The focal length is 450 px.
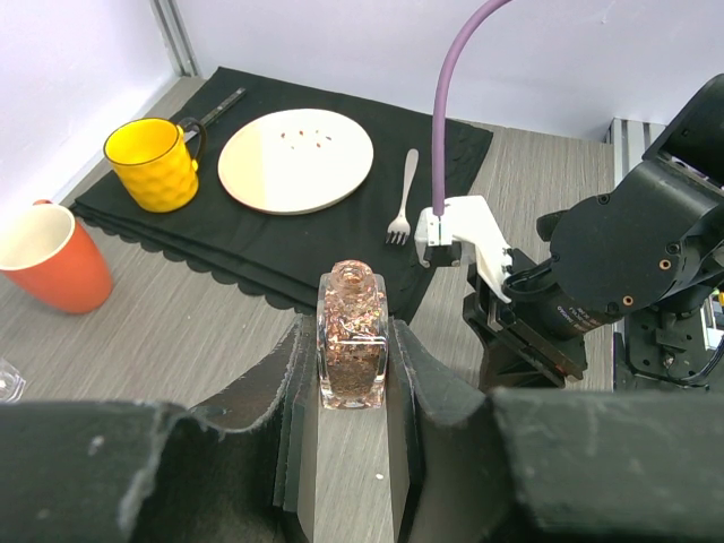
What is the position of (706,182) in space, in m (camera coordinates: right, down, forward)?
(0.151, -0.040, 0.194)

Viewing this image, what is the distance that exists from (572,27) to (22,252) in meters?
0.703

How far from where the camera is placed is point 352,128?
25.00 inches

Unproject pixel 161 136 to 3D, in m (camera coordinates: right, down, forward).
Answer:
(-0.252, -0.172, 0.550)

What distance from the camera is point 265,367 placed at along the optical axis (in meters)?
0.099

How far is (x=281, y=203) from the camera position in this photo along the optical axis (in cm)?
55.7

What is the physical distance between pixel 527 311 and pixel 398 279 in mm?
207

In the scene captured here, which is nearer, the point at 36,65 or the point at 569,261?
the point at 569,261

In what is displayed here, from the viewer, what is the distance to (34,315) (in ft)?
1.604

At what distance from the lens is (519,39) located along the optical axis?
0.608m

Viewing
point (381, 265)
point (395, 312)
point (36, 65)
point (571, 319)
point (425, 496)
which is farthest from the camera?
point (36, 65)

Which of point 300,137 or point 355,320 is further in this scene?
point 300,137

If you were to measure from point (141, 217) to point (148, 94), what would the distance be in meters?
0.313

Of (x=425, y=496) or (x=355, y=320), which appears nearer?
(x=425, y=496)

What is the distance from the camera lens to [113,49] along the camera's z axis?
25.99 inches

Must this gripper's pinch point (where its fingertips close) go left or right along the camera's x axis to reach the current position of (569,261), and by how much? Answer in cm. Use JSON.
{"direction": "right", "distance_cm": 10.4}

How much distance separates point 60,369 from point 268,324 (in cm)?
21.6

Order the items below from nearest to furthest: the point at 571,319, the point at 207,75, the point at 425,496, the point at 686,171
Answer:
the point at 425,496, the point at 686,171, the point at 571,319, the point at 207,75

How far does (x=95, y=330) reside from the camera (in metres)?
0.476

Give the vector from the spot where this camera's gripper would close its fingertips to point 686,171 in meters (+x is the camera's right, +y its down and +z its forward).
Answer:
(0.148, -0.064, 0.048)

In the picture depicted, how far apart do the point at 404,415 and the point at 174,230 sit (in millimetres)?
520

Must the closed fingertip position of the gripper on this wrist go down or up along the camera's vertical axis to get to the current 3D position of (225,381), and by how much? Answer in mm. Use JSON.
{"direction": "down", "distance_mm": 88}

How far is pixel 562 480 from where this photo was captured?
1.24 inches

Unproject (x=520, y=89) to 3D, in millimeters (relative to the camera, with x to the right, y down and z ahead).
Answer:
(238, -277, 665)

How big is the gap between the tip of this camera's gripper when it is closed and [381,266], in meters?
0.353

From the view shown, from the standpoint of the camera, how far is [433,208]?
275 mm

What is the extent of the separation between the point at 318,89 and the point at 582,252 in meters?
0.590
